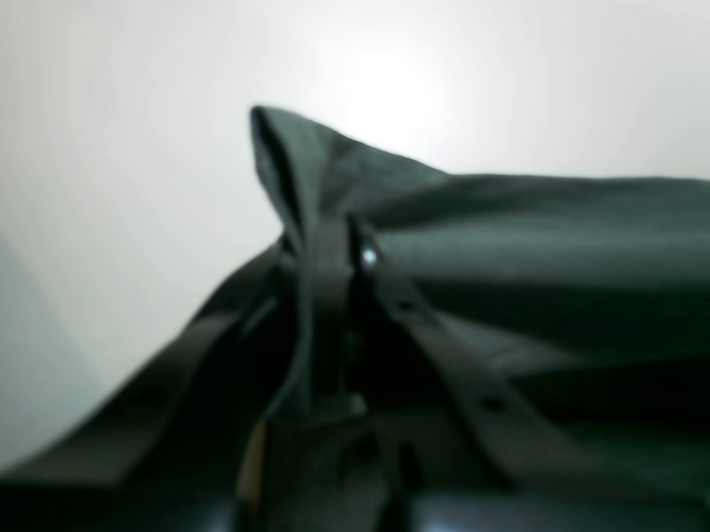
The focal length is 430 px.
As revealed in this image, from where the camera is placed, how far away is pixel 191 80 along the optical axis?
229 millimetres

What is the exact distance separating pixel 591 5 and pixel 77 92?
0.291 metres

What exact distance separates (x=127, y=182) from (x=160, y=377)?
0.188 meters

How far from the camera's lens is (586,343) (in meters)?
0.193

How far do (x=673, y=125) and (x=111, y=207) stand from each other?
0.302 meters

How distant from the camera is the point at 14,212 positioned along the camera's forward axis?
0.210m

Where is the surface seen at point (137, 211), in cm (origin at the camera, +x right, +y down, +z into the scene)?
(-11.5, -2.9, 21.5)

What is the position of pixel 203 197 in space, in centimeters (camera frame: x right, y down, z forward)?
(-8.0, -3.6, 21.9)

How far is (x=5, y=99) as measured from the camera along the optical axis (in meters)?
0.219

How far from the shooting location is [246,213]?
0.219 meters

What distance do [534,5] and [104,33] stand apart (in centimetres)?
24.4

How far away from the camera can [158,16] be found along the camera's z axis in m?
0.234

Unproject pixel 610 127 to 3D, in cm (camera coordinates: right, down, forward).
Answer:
(13.5, -7.4, 23.9)

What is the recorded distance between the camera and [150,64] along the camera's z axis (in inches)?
9.02

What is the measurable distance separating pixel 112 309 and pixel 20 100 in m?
0.131

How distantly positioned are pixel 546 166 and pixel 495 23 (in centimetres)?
8.6

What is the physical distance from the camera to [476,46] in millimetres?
241

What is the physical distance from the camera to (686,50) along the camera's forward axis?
0.249 m
